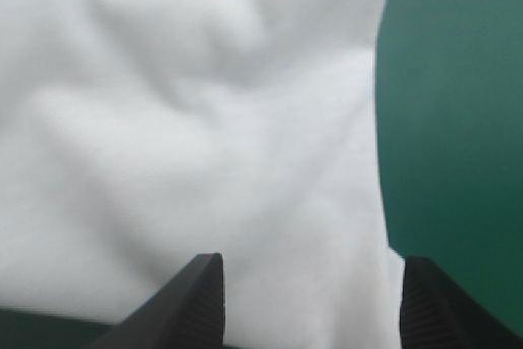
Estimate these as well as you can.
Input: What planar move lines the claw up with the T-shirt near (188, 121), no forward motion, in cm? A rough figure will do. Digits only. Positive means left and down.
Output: 3, -4
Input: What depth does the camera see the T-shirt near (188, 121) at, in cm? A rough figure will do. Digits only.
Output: 13
